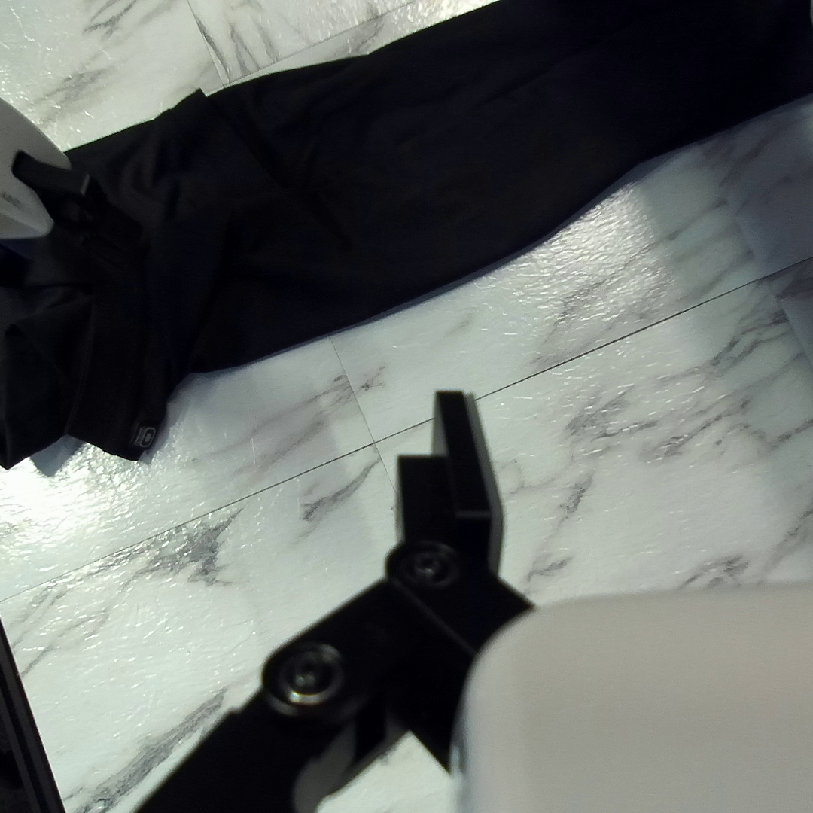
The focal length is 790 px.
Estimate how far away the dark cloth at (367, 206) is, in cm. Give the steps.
True size ≈ 19.8 cm
Endpoints: (309, 67), (408, 302)
Size in pixels = sqrt((408 - 309)^2 + (302 - 67)^2) = 255 px
Distance = focal length * true size / size in pixels = 790 * 19.8 / 255 = 61.3 cm
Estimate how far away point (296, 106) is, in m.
0.597
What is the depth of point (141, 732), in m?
0.569
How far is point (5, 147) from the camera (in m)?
0.415
